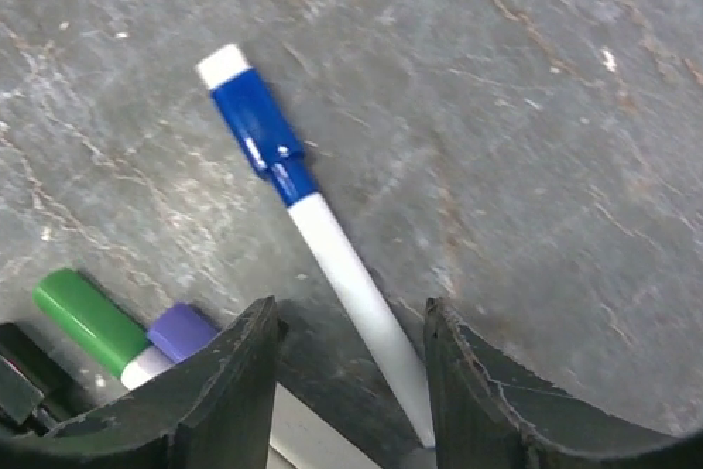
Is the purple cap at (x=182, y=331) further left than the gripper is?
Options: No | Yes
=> Yes
